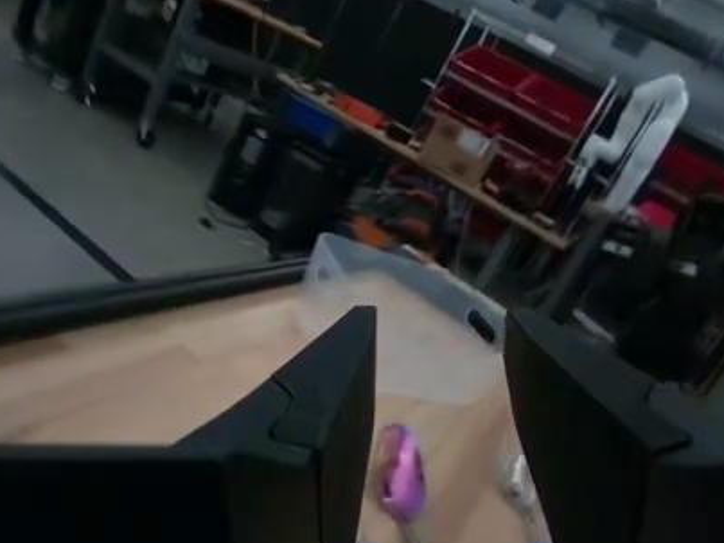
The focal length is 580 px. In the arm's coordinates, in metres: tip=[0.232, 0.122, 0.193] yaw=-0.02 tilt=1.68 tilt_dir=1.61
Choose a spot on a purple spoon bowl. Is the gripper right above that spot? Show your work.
Purple spoon bowl: pixel (401, 470)
Spot straight below the gripper: below the image
Gap right in the image ≈ 0.084 m
Gap up in the image ≈ 0.236 m
Image right, in the arm's axes = (cos(yaw), sin(yaw)) = (cos(-0.02), sin(-0.02)) = (1.000, -0.020)
Image up, in the arm's axes = (-sin(yaw), cos(yaw)) = (0.020, 1.000)
Move = gap right · image right + gap up · image up = 0.084 · (1.000, -0.020) + 0.236 · (0.020, 1.000) = (0.089, 0.234) m
Goal = tip + move = (0.232, 0.122) + (0.089, 0.234) = (0.321, 0.356) m
Length of the move = √(0.089² + 0.234²) = 0.250 m
Lined up (within 0.02 m)? 0.250 ≥ 0.02, so no
